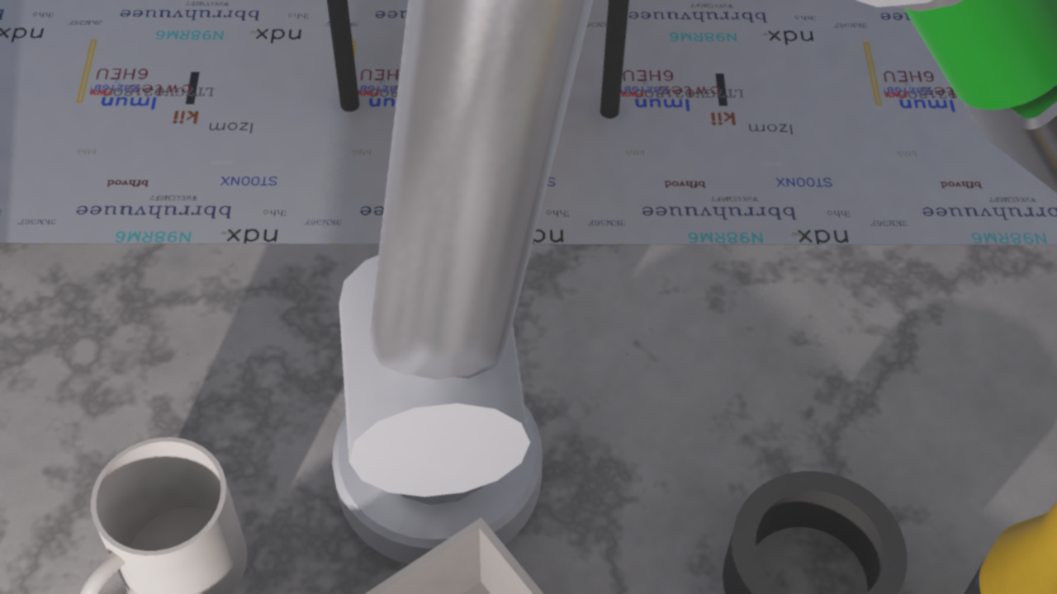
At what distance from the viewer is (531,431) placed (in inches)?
36.80

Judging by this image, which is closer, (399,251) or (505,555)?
(399,251)

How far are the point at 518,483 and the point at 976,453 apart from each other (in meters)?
0.308

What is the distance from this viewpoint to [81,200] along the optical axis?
6.685 ft

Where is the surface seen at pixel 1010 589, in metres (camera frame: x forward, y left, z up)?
(0.757, -0.248, -0.151)

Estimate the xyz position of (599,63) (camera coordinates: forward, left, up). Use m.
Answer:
(2.207, -0.106, 0.351)

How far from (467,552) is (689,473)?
17.3 cm

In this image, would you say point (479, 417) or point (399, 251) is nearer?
point (399, 251)

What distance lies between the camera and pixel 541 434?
974 mm

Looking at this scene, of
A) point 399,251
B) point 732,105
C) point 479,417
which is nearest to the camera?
point 399,251

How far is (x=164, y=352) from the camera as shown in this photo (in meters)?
1.009

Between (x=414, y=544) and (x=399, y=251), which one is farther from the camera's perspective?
(x=414, y=544)

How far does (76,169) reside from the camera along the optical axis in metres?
2.071

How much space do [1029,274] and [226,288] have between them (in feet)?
1.887

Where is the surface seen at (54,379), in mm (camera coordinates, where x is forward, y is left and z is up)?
(995, 321, -56)

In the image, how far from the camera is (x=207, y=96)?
2157 millimetres

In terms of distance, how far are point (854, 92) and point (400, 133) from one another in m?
1.617

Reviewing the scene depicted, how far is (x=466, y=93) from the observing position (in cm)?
62.0

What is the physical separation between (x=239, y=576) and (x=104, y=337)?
0.707ft

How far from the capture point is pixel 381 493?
90.7 centimetres

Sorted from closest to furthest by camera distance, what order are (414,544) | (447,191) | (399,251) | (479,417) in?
1. (447,191)
2. (399,251)
3. (479,417)
4. (414,544)

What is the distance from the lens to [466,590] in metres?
0.903

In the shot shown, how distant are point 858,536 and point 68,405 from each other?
1.715ft
